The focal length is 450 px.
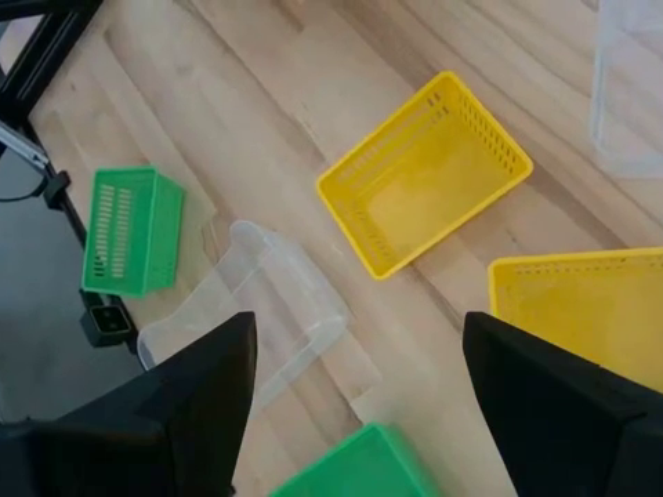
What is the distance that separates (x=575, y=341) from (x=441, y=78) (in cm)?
24.0

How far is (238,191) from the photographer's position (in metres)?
0.525

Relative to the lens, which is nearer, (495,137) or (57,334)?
(495,137)

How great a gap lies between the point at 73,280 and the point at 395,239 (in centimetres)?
193.7

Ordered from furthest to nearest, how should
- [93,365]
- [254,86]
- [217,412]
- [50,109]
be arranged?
[93,365] → [50,109] → [254,86] → [217,412]

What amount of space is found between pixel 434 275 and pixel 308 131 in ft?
0.681

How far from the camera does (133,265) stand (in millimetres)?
589

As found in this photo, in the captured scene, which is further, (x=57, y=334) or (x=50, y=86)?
(x=57, y=334)

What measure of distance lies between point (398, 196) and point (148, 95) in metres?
0.393

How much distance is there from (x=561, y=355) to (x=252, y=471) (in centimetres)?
47.7

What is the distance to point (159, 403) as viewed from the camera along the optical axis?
61 mm

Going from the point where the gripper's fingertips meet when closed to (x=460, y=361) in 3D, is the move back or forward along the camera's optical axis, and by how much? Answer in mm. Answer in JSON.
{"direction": "forward", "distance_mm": 289}

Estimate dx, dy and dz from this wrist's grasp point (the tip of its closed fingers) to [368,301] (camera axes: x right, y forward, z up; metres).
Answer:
(0.027, 0.333, -0.033)

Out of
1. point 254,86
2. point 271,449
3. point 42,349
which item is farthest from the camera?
point 42,349

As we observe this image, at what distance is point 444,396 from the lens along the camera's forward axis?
402mm

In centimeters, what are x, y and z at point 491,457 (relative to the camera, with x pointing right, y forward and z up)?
(13.6, 38.0, -17.8)

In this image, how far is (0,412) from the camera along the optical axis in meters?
2.099

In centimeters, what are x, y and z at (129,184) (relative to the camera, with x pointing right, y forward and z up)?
(-26.0, 56.9, 8.2)

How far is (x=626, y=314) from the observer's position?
0.344m

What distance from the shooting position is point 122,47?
2.107 ft

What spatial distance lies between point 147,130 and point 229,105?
142 millimetres

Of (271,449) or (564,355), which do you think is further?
(271,449)

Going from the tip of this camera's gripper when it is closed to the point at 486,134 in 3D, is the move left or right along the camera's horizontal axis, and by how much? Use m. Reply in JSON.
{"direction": "right", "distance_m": 0.122}

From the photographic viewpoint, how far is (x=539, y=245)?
1.245 ft

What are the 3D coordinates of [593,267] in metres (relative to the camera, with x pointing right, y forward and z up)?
(0.195, 0.336, -0.014)

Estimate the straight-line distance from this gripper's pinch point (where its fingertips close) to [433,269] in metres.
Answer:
0.319

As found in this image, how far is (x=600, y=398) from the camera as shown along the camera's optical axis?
0.064 metres
